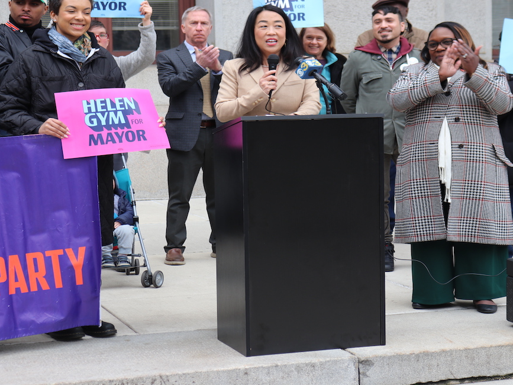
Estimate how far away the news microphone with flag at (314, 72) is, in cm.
411.3
